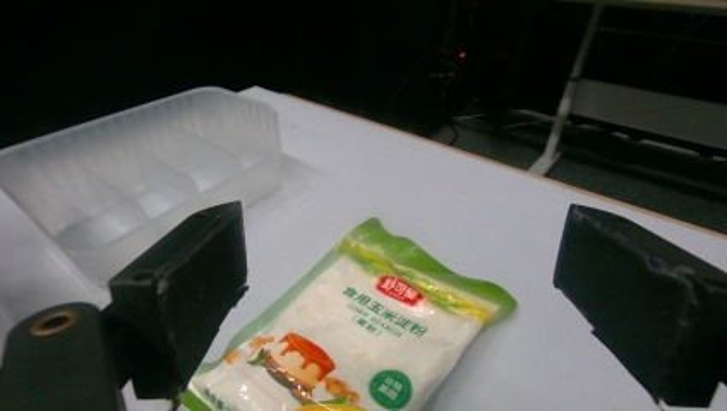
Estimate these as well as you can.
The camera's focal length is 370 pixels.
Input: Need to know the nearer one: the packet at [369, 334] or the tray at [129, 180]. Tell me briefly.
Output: The packet, by the look of it.
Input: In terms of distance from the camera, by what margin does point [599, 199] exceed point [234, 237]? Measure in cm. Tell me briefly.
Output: Around 34.7 centimeters, I think.
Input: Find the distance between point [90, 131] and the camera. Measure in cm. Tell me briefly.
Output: 38.0 centimeters or so.
